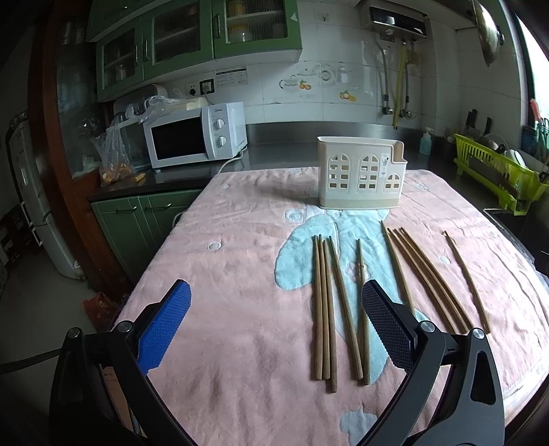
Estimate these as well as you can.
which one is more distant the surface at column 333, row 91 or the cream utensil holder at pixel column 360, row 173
the surface at column 333, row 91
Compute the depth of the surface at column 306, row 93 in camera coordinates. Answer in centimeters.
100.1 centimeters
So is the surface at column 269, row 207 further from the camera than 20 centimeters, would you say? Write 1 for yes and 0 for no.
1
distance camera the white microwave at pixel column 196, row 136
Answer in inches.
31.8 inches
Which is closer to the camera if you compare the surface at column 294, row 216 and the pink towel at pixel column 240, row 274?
the pink towel at pixel column 240, row 274
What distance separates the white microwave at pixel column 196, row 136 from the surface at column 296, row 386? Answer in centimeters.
91.1 centimeters
